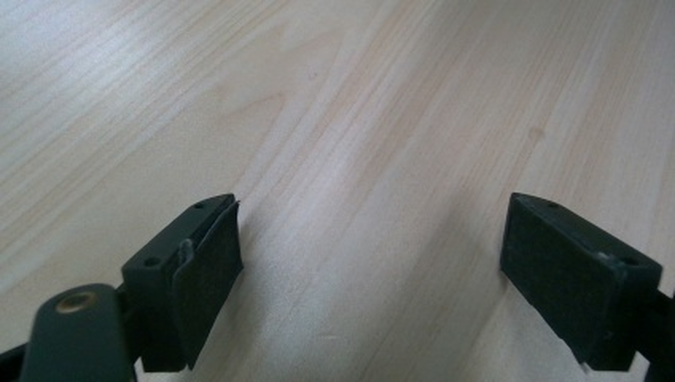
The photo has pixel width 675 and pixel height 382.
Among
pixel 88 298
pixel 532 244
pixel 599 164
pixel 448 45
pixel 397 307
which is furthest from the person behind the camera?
pixel 448 45

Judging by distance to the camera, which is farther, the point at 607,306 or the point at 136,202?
the point at 136,202

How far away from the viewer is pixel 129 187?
0.113 m

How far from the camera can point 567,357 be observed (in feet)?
0.310

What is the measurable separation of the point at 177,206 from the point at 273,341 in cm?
5.2

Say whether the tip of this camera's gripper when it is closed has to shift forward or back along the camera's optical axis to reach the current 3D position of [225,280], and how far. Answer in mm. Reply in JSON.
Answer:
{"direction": "back", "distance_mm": 33}

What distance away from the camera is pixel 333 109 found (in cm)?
12.7

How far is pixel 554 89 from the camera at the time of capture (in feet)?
0.438

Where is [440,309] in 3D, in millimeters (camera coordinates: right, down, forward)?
(30, 34, 100)

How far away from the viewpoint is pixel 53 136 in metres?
0.120

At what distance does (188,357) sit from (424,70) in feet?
0.403

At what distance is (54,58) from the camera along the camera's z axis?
0.135m

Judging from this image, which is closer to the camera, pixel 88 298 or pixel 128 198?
pixel 88 298

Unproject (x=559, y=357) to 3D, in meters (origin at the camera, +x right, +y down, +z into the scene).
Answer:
(0.061, 0.046, 0.094)

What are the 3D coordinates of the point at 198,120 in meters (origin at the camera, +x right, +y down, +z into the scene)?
(-0.050, -0.026, 0.124)

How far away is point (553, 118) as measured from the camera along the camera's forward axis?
128 mm

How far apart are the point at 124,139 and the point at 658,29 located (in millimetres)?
222

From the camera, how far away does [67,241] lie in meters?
0.105

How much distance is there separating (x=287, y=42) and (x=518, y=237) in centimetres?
11.2

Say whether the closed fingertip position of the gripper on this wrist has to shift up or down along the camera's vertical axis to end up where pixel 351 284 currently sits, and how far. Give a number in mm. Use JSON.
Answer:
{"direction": "down", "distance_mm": 20}

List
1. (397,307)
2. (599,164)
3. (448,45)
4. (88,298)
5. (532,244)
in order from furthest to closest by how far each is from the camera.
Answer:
1. (448,45)
2. (599,164)
3. (397,307)
4. (532,244)
5. (88,298)

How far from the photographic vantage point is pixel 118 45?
138 mm

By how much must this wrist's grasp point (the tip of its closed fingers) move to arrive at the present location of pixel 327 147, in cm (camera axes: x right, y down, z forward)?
(-1.3, -2.3, 0.7)

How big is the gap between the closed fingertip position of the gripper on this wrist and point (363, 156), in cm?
2.0

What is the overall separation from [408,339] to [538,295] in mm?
36

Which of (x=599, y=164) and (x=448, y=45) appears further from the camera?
(x=448, y=45)
